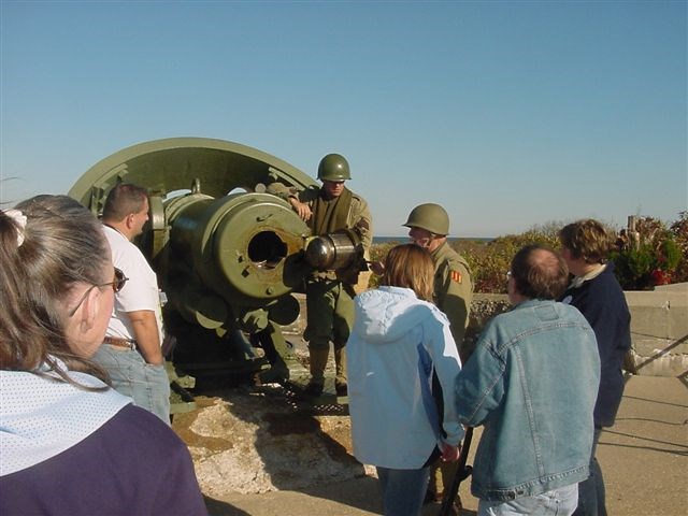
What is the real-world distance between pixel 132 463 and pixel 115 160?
4.85 m

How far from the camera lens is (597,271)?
3.38 metres

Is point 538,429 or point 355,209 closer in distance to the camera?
point 538,429

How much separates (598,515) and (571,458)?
0.99 meters

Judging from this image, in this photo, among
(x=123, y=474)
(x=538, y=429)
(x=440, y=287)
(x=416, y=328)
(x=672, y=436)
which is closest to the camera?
(x=123, y=474)

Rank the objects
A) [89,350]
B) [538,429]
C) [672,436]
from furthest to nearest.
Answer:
[672,436]
[538,429]
[89,350]

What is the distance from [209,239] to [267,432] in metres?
1.38

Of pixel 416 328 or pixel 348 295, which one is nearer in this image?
pixel 416 328

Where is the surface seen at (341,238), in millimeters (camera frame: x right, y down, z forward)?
(-18, -136, 4887)

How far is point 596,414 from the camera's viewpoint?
10.8 feet

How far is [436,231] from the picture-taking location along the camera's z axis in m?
4.20

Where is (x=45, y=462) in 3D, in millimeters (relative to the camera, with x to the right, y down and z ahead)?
(-448, 308, 1078)

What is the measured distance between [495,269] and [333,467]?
686cm

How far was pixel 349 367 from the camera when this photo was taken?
3.25m

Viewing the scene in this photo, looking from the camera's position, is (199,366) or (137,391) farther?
(199,366)

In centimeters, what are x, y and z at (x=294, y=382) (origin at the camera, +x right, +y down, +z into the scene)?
(-40, 99, 573)

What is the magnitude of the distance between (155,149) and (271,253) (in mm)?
1484

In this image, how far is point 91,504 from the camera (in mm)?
1086

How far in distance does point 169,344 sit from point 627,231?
8.34 m

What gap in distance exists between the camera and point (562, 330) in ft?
8.63

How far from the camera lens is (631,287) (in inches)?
386

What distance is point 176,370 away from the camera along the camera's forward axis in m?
5.64

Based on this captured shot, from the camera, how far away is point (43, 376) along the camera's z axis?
1179 millimetres
